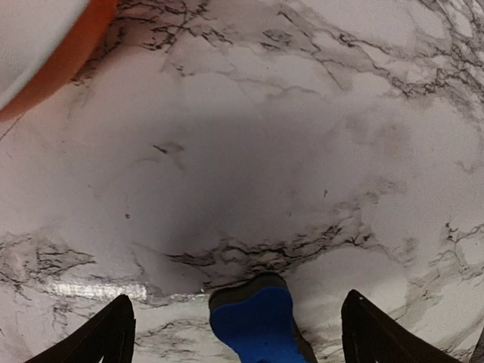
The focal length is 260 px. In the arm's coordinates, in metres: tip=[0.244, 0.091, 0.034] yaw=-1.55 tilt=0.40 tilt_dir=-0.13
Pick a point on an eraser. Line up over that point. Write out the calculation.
Eraser: at (259, 324)
Going straight down, the gripper lands at: (237, 303)
Gap right in the image ~ 0.009 m
Gap up in the image ~ -0.010 m
Image right, in the arm's axes = (cos(yaw), sin(yaw)) = (cos(-1.55), sin(-1.55)) = (0.021, -1.000)
Image up, in the arm's axes = (-sin(yaw), cos(yaw)) = (1.000, 0.021)
Move = gap right * image right + gap up * image up = 0.009 * (0.021, -1.000) + (-0.010) * (1.000, 0.021) = (-0.010, -0.009) m
Target = tip + move = (0.244, 0.091) + (-0.010, -0.009) = (0.234, 0.082) m
Distance to move = sqrt((-0.010)**2 + (-0.009)**2) = 0.013 m
Lined up before moving (within 0.02 m)? 0.013 < 0.02, so yes
